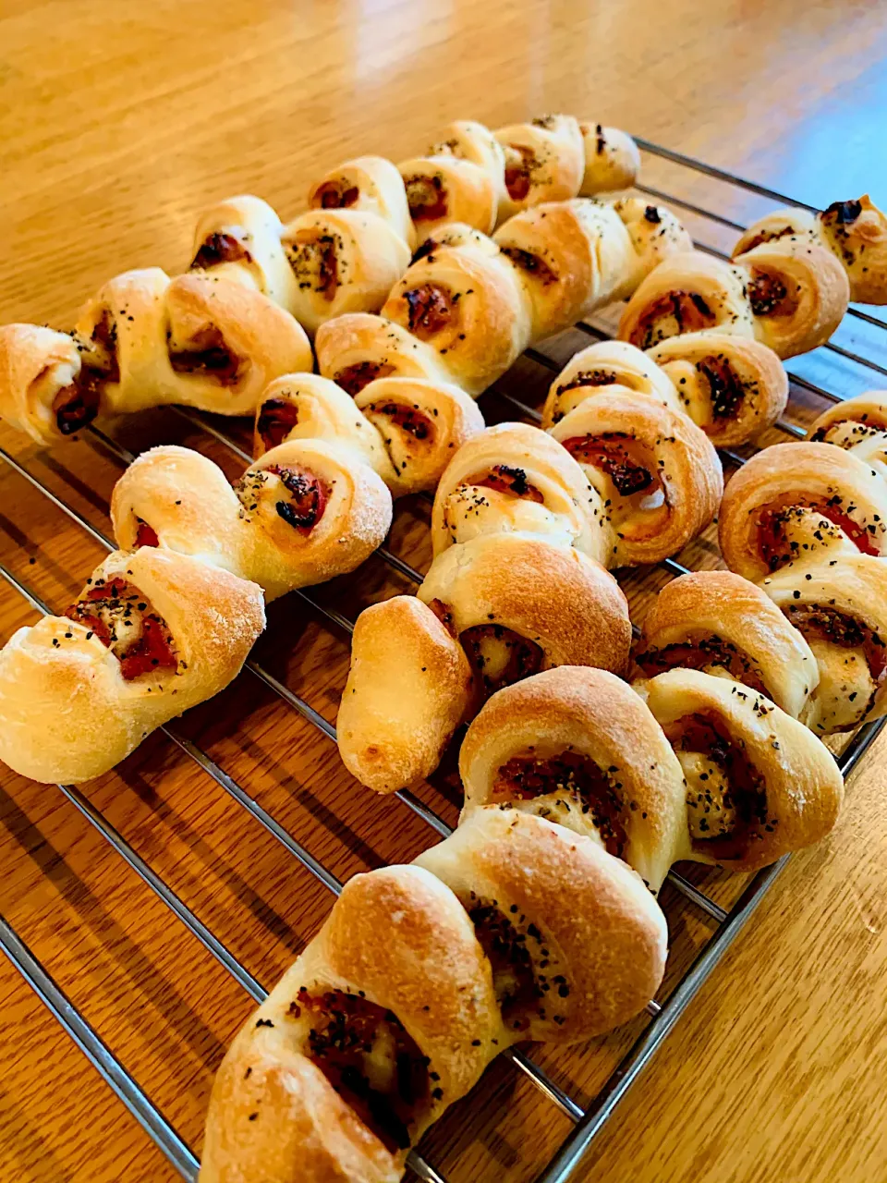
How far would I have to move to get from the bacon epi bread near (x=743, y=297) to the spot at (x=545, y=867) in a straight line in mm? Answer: 221 mm
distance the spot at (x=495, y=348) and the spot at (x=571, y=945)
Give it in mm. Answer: 198 mm
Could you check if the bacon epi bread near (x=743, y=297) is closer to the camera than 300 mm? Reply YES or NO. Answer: NO
